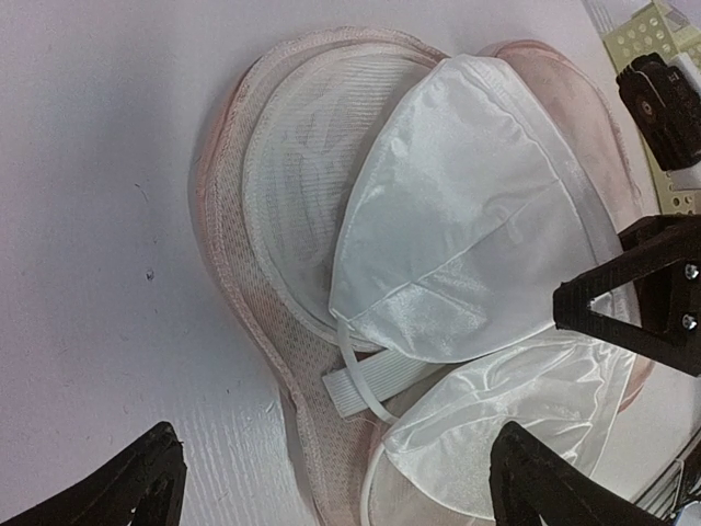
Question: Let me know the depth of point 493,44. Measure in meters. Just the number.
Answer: 0.230

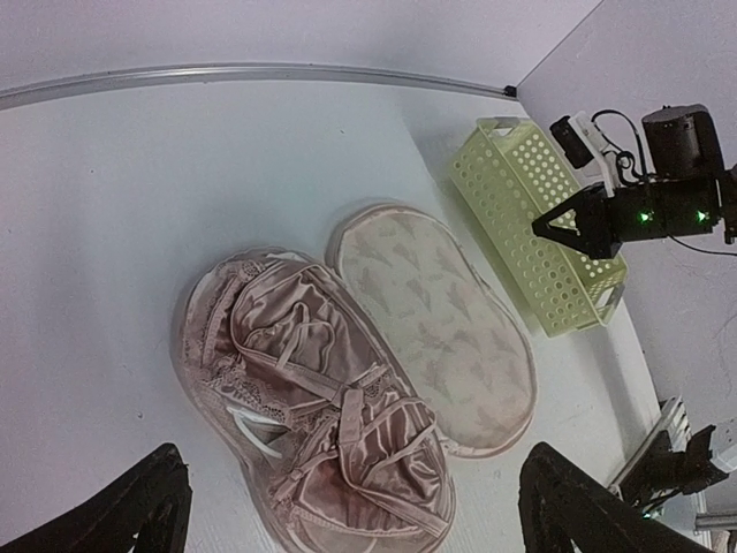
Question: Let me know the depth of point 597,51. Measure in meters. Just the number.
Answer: 0.594

